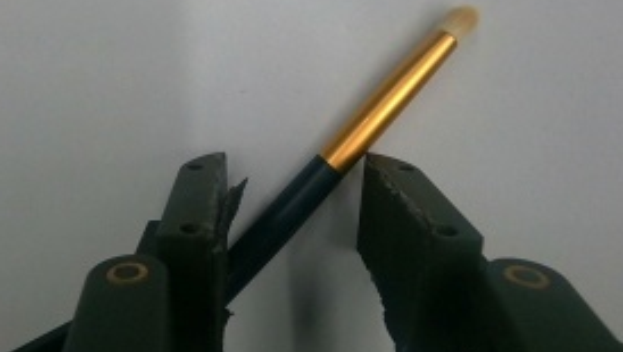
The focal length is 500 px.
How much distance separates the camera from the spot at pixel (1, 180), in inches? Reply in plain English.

The depth of the spot at pixel (1, 180) is 4.2 inches.

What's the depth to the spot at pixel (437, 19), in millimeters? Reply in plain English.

The spot at pixel (437, 19) lies at roughly 112 millimeters from the camera.

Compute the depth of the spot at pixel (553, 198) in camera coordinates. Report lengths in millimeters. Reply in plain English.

Relative to the camera, the spot at pixel (553, 198) sits at a depth of 120 millimeters.

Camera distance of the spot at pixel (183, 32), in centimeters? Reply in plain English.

The spot at pixel (183, 32) appears at a camera distance of 10.7 centimeters.

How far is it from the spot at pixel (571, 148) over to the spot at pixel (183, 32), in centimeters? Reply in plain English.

The direct distance between the spot at pixel (571, 148) and the spot at pixel (183, 32) works out to 9.2 centimeters.

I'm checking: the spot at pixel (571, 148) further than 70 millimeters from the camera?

yep

